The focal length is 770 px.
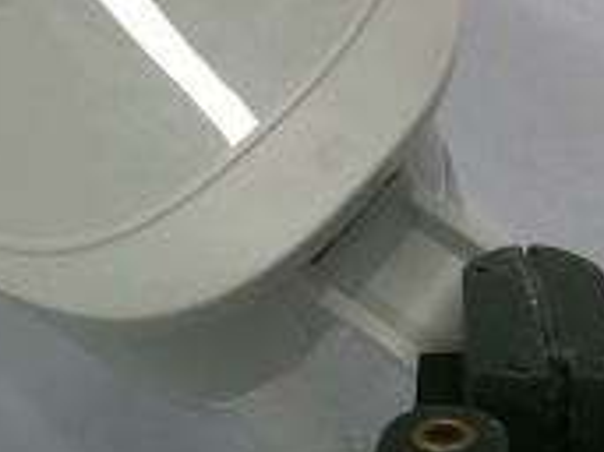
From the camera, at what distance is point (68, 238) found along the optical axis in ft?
0.355

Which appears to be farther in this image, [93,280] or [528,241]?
[528,241]

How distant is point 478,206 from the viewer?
8.43 inches

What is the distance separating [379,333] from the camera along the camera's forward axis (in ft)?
0.298

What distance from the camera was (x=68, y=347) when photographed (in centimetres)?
23.9

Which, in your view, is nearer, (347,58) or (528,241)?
(347,58)

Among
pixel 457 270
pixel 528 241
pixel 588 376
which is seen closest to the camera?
pixel 588 376

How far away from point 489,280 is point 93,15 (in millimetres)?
70

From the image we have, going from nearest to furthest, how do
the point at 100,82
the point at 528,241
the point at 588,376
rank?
1. the point at 588,376
2. the point at 100,82
3. the point at 528,241

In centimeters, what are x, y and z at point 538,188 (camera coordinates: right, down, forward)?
(6.7, -1.1, 21.0)

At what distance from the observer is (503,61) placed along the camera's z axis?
24.1cm

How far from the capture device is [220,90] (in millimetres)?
112

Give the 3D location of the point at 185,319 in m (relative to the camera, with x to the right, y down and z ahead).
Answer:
(-0.014, 0.012, 0.103)

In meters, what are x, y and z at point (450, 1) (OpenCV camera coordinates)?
(0.019, -0.029, 0.099)

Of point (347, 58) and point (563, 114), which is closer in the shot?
point (347, 58)

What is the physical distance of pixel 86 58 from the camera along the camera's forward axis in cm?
11.8

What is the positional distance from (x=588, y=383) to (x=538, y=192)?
0.472 feet

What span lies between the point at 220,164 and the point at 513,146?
13.5cm

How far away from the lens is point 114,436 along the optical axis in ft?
0.710

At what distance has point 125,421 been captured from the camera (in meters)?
0.218

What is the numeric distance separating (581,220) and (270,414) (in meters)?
0.110

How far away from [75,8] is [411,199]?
59 mm
